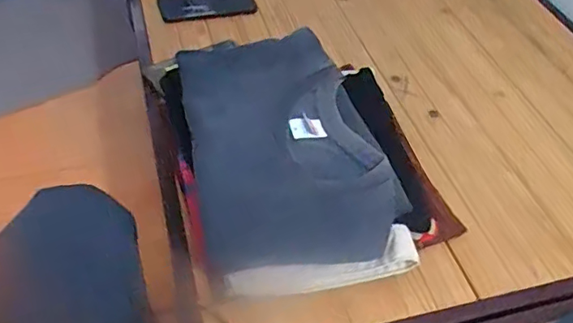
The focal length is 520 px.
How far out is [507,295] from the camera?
584mm

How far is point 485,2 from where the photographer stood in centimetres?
102.1

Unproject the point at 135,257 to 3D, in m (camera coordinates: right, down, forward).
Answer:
(-0.158, 0.100, 0.547)

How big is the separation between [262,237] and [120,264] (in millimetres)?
150

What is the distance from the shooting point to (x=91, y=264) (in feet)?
1.763

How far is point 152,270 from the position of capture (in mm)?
1055

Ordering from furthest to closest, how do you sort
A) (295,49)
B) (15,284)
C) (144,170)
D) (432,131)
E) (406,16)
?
(144,170)
(406,16)
(432,131)
(295,49)
(15,284)

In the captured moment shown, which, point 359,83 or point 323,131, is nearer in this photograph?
point 323,131

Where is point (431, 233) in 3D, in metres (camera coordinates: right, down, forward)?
(0.170, 0.084, 0.616)

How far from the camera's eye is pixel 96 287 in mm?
548

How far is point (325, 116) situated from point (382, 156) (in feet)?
0.355

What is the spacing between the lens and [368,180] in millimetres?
545

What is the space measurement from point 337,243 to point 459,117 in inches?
13.20

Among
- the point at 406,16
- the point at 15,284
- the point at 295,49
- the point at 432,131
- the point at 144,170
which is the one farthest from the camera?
the point at 144,170

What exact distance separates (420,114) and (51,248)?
0.534 metres

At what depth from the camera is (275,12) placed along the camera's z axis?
91.9 cm

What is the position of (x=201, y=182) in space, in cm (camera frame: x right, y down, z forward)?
(-9.3, 2.3, 57.7)

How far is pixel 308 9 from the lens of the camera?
37.16 inches

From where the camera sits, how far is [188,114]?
61.4 cm

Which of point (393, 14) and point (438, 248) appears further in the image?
point (393, 14)

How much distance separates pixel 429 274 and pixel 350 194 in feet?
0.459

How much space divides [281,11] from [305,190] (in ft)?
1.526

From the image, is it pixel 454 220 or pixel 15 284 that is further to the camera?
pixel 454 220
